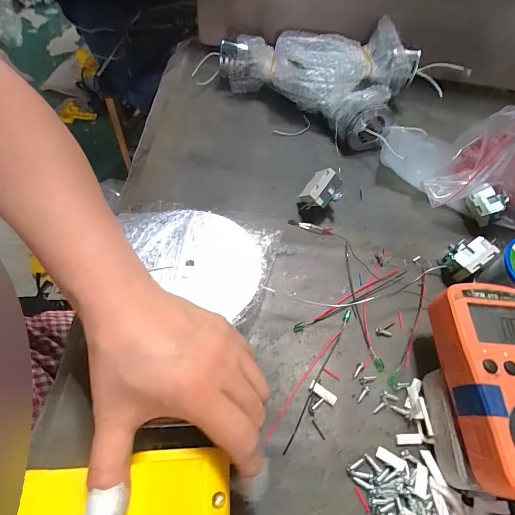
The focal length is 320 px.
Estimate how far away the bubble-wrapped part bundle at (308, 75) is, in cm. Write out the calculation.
Edge pixels: (219, 71), (417, 71)
True span: about 26.5 cm
Span in the image = 417 - 219 = 198 px
Distance = focal length * true span / span in the image = 320 * 26.5 / 198 = 42.8 cm
